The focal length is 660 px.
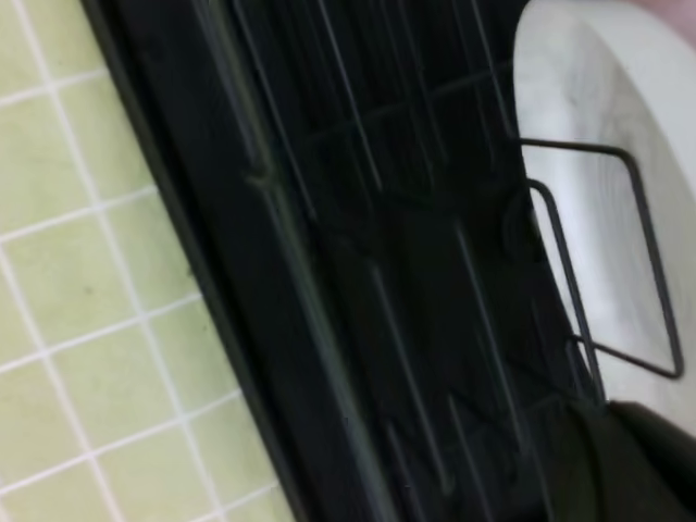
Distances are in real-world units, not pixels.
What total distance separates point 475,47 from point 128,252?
7.20 inches

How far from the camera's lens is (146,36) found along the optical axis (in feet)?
0.885

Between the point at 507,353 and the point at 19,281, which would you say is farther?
the point at 507,353

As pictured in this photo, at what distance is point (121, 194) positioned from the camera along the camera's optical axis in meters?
0.281

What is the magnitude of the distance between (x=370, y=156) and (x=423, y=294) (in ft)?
0.239

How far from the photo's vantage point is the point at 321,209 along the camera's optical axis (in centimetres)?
30.4

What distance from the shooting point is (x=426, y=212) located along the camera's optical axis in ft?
1.044

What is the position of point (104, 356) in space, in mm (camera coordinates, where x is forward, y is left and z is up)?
(292, 101, -33)

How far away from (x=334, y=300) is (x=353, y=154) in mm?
69

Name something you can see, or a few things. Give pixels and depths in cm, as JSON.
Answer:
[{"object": "shelf", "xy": [359, 273], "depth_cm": 31.5}]

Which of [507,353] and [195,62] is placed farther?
[507,353]

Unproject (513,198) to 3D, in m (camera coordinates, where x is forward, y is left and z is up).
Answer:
(0.329, -0.088, 0.041)

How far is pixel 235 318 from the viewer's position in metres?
0.302

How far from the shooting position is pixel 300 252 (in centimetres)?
30.5

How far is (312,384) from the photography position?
31.9cm

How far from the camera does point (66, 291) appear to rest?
0.926ft

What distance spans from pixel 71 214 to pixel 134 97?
5.5 cm
